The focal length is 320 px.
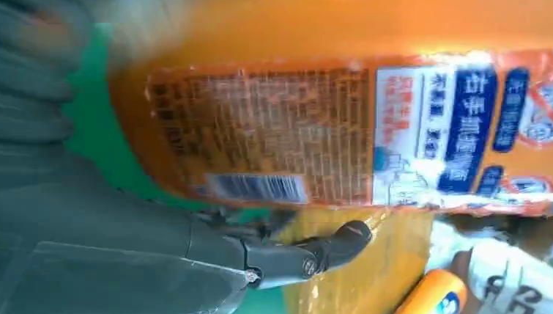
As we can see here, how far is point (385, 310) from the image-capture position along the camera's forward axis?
51.9cm

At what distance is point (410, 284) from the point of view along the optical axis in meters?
0.562

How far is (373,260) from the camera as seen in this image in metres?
0.442

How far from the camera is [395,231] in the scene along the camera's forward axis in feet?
1.517

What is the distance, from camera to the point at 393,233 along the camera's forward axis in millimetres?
462

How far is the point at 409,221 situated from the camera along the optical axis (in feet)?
1.602

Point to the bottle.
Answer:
(346, 122)
